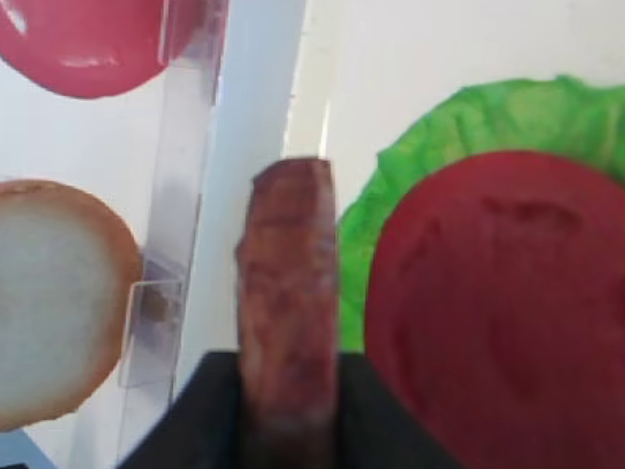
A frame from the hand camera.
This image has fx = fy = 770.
How far apart, point to point, are the spot at pixel (515, 194) and the spot at pixel (103, 22)? I need it in centimeters. Write numbers in words.
Seventeen centimetres.
Give the depth of the spot at pixel (103, 22) relative to the camera. I need it in centimeters. Write numbers in words.
Twenty-six centimetres.
How much greater is the camera distance to the spot at pixel (29, 285) than to the spot at pixel (608, 350)? I need it in centimeters. Write numbers in words.
Fourteen centimetres.
Distance from the spot at pixel (397, 262) to the spot at pixel (29, 285)? I need it in centimeters. Write numbers in words.
Sixteen centimetres.
How much is the distance from the spot at pixel (608, 350) to the spot at pixel (507, 235)? I need it in centimeters. Write numbers in words.
Three centimetres.
Estimate the camera's range to the spot at pixel (515, 194). I need it in centimeters. Write numbers in words.
Sixteen centimetres.
